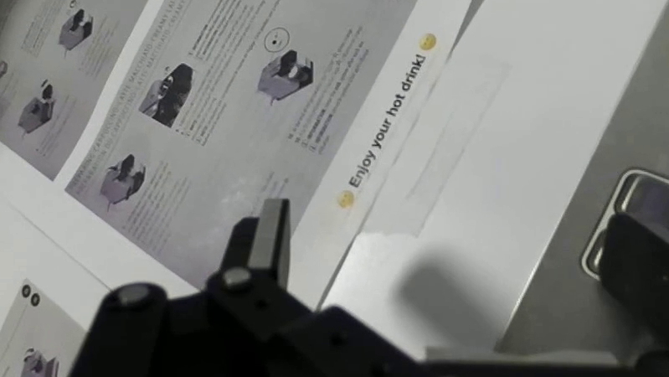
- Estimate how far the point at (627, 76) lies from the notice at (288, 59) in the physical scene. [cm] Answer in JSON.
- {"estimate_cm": 12.0}
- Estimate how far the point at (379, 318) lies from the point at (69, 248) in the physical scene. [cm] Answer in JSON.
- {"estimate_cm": 14.6}
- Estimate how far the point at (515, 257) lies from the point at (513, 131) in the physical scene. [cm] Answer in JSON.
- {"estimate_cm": 4.0}
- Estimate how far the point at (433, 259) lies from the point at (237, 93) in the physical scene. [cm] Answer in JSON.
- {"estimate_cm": 10.4}
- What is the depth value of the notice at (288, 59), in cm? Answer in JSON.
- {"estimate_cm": 22.6}
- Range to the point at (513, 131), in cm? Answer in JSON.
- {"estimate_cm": 18.5}
